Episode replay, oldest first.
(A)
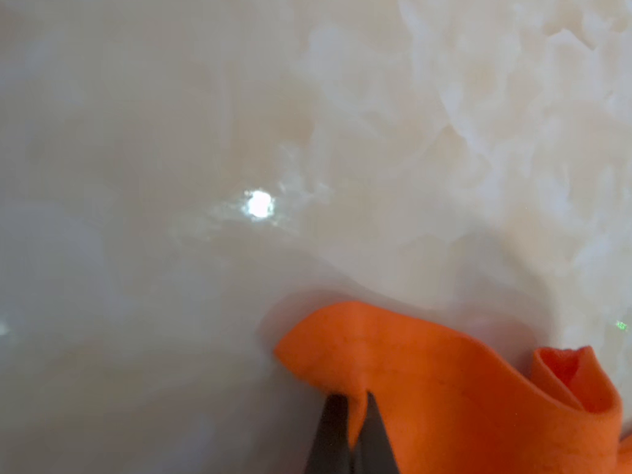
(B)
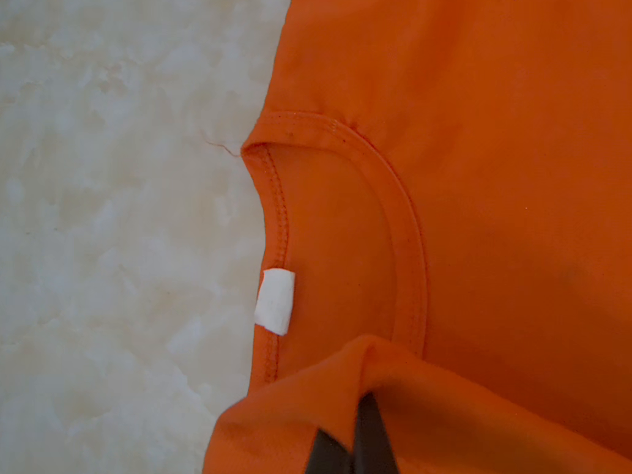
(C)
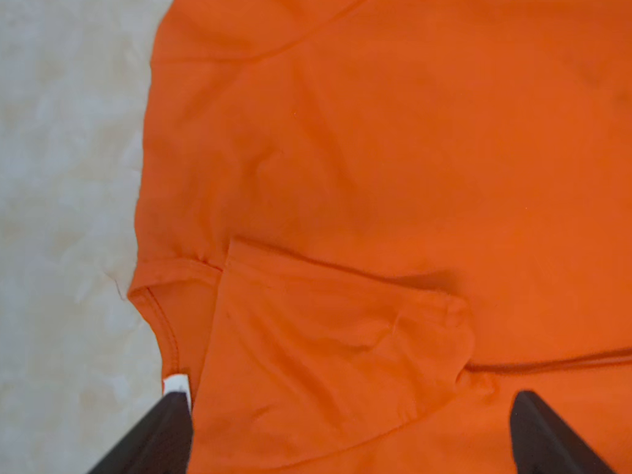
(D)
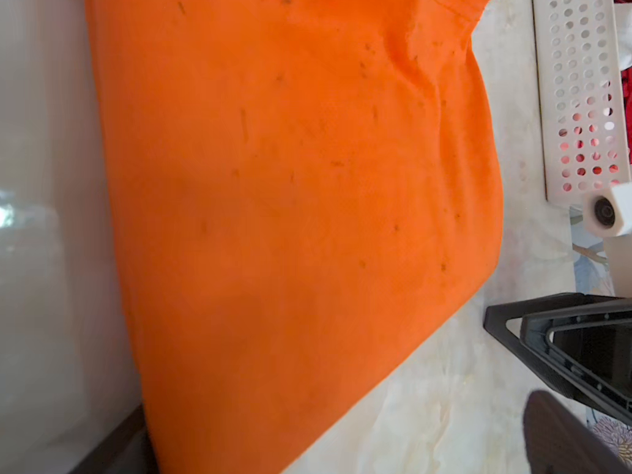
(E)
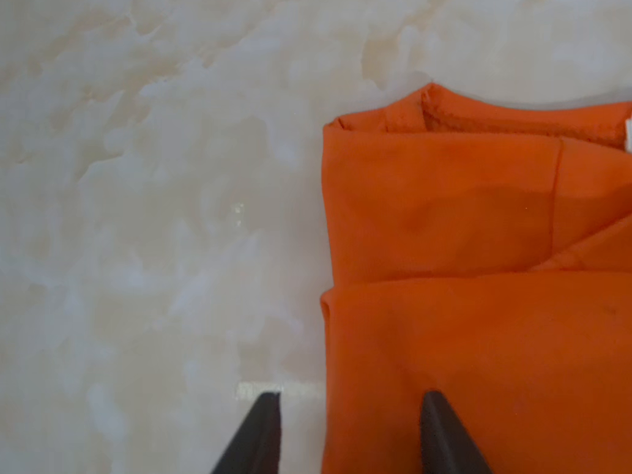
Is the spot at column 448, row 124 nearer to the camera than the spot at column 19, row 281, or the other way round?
The spot at column 448, row 124.
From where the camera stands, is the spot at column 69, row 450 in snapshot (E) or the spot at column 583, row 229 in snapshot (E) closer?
The spot at column 583, row 229 in snapshot (E).
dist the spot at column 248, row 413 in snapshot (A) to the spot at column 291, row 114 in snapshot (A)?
6.3 centimeters.
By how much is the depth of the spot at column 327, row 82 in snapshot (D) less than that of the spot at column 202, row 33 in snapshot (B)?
10.3 centimeters.
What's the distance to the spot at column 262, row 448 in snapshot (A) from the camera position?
10.0 centimeters.
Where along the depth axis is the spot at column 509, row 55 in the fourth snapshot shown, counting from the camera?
34.9 centimeters.
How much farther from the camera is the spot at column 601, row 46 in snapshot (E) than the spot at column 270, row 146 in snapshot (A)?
5.0 centimeters.
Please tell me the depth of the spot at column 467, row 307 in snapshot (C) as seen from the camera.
22.7 centimeters.
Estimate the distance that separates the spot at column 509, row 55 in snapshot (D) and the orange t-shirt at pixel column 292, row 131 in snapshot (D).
33.0 centimeters.
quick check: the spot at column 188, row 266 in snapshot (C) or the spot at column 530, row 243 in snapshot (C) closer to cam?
The spot at column 530, row 243 in snapshot (C).
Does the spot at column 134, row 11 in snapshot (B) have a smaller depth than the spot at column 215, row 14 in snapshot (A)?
No.
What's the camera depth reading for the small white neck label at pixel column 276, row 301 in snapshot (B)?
18.9 centimeters.
